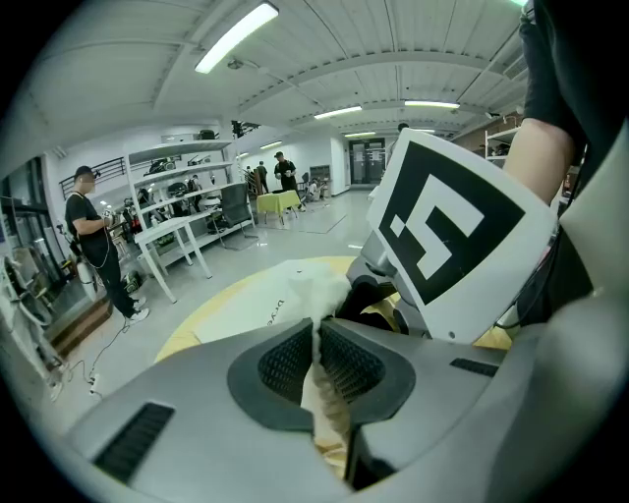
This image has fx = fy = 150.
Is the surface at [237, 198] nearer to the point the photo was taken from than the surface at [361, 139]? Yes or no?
Yes.
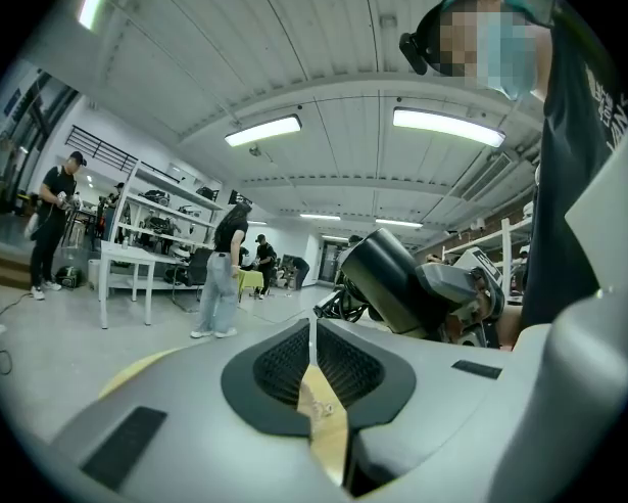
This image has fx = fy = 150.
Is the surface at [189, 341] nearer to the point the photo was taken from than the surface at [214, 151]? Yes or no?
Yes.
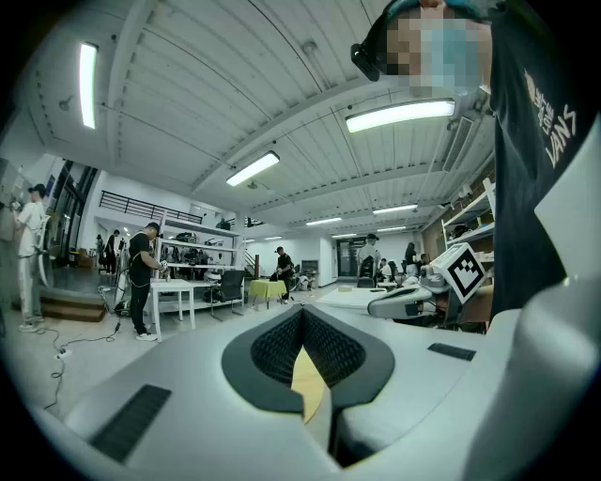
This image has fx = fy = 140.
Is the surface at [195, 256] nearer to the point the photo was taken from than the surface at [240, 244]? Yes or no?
Yes.
